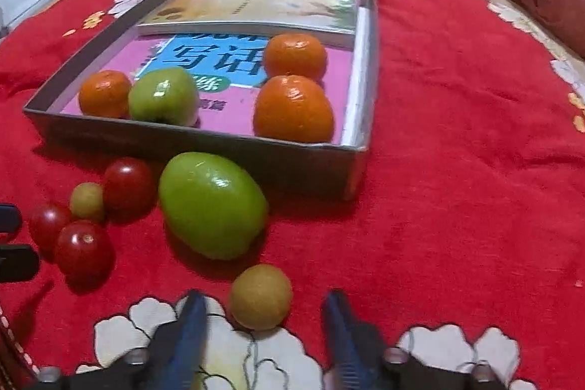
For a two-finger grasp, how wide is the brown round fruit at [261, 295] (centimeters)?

2.4 cm.

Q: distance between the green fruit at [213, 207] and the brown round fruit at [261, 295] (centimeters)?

3.9 cm.

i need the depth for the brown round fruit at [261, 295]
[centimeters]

11.5 cm.

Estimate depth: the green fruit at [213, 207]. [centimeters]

12.2 cm.

